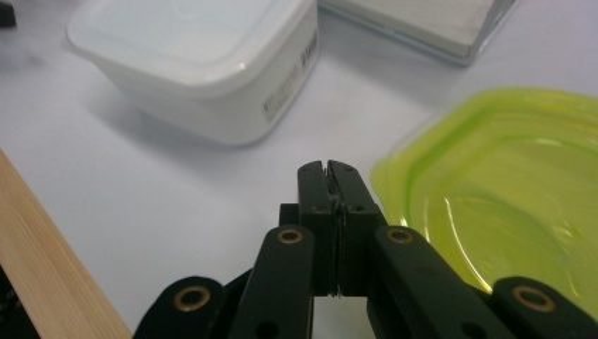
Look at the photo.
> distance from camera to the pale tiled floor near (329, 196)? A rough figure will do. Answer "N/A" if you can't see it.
N/A
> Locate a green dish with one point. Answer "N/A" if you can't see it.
(515, 191)
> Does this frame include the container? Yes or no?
yes
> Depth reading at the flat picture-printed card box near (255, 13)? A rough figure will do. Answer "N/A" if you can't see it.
N/A
